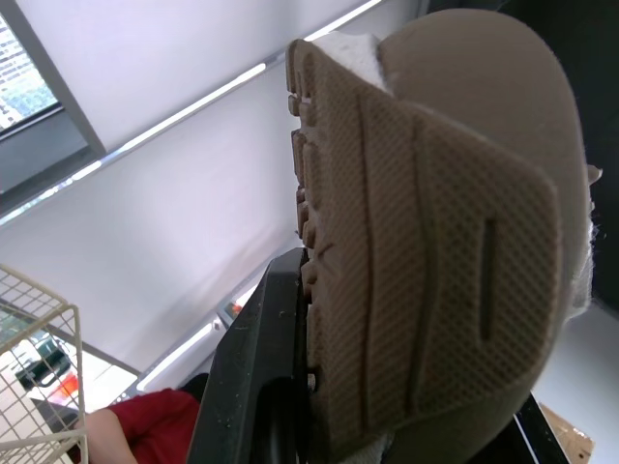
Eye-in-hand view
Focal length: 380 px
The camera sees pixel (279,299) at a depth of 0.07 m.
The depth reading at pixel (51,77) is 0.82 m.
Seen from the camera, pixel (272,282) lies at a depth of 0.07 m.
